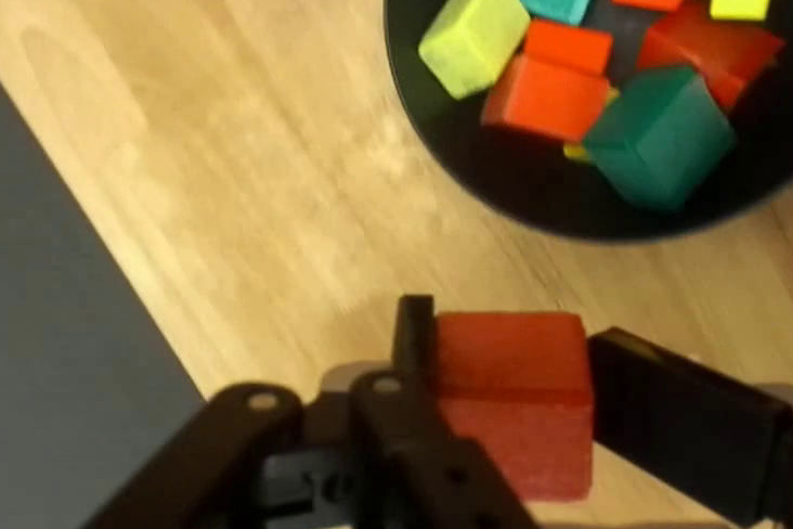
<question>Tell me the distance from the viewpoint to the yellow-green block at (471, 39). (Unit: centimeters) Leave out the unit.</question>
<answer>30.3</answer>
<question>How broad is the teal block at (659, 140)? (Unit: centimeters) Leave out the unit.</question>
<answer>4.4</answer>
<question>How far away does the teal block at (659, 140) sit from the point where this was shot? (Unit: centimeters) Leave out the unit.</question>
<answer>28.8</answer>
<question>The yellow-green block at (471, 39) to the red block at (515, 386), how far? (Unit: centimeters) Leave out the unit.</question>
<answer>19.3</answer>
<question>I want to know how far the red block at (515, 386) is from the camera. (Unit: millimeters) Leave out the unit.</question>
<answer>147</answer>
